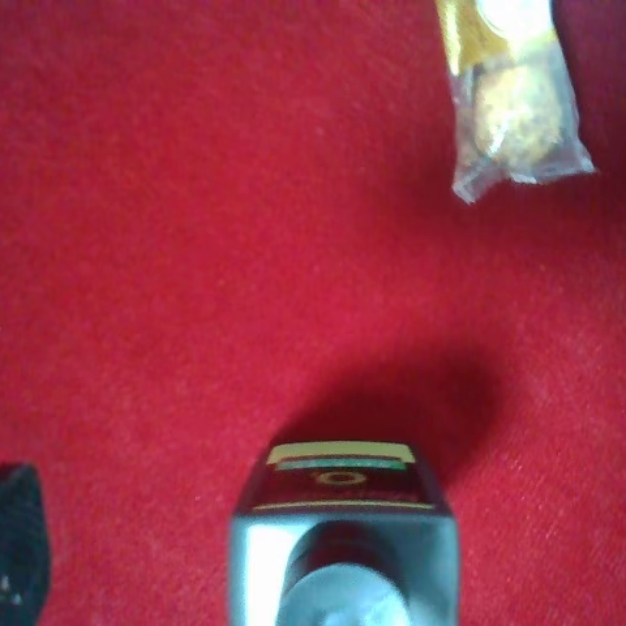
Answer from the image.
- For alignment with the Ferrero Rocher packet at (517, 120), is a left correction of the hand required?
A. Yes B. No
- B.
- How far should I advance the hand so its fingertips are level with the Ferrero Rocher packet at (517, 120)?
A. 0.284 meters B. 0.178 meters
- B.
